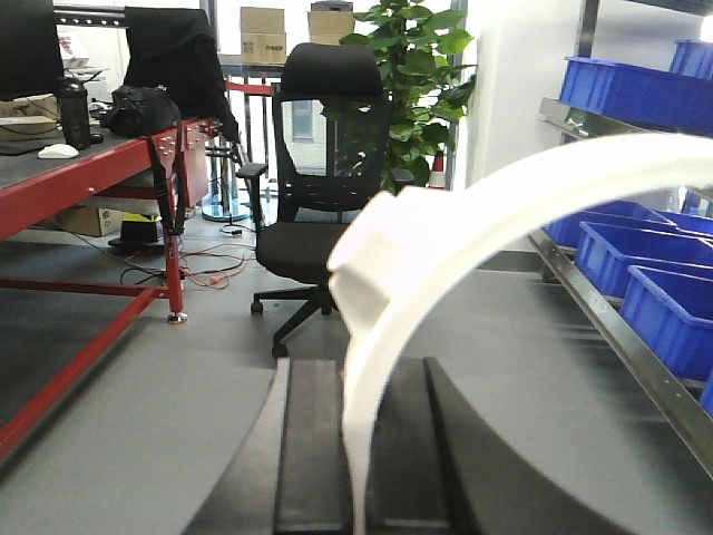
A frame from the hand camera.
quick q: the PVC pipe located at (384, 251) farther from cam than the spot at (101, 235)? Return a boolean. False
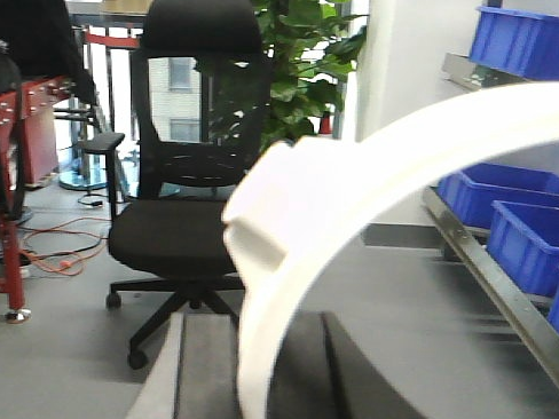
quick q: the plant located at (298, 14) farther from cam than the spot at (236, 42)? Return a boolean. True
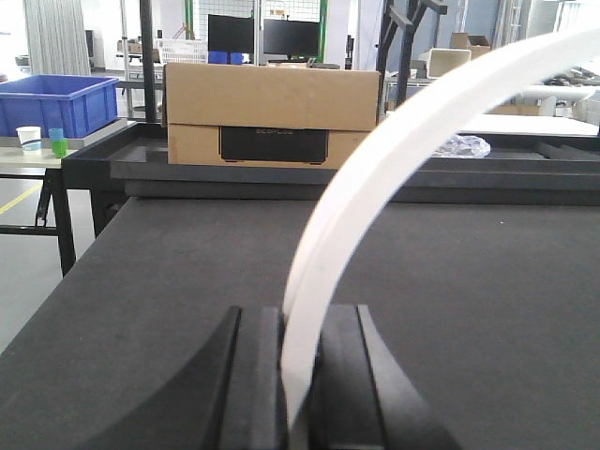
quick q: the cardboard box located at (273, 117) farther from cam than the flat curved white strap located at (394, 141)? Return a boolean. True
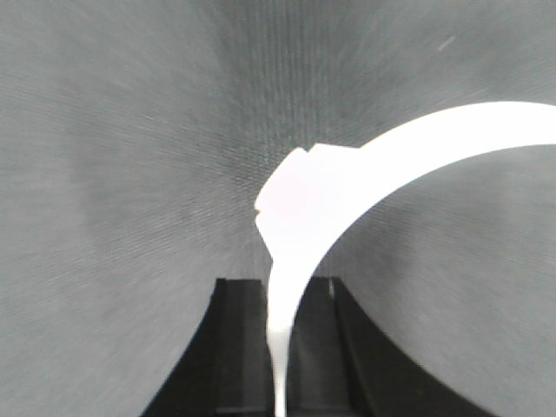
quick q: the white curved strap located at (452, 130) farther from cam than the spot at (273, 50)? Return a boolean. False
